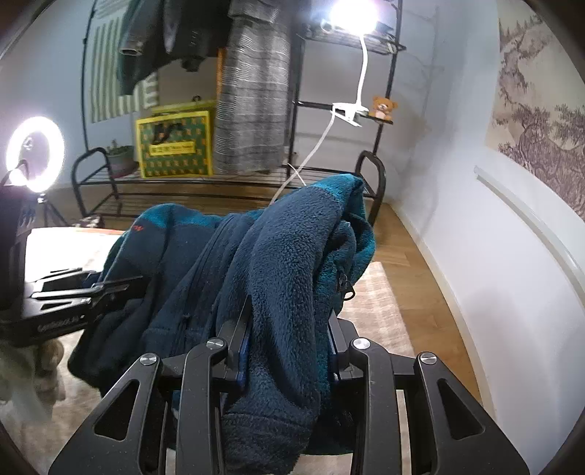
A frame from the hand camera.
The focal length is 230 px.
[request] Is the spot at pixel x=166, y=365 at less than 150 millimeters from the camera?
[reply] yes
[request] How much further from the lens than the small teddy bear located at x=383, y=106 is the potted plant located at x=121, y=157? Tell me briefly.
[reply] The gap is 120 millimeters.
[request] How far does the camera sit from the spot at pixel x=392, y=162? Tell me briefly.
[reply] Close to 1070 millimeters.
